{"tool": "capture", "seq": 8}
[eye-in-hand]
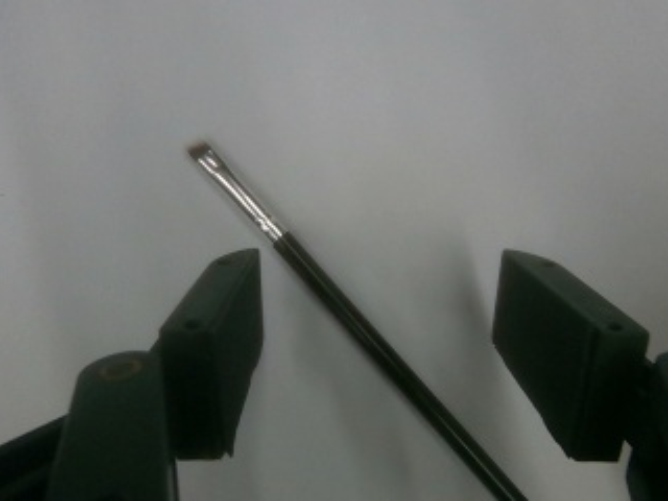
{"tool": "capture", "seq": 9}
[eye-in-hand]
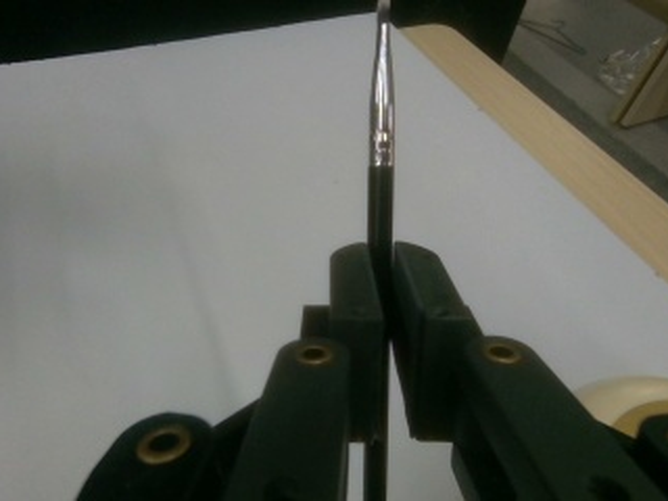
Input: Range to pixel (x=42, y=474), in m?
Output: about 0.203 m
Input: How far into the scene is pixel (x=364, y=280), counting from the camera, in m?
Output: about 0.081 m
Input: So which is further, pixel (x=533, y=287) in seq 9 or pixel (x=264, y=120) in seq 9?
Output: pixel (x=264, y=120) in seq 9
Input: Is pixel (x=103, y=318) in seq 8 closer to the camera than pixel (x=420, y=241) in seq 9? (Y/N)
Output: Y
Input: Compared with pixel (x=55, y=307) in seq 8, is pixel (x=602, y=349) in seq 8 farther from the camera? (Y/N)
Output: N
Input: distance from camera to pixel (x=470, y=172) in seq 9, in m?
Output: about 0.353 m
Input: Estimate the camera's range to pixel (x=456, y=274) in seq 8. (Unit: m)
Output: about 0.123 m
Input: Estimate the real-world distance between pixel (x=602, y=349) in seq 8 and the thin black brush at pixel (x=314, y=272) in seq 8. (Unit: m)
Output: about 0.072 m
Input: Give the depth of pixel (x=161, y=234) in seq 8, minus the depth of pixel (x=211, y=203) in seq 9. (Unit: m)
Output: -0.187 m
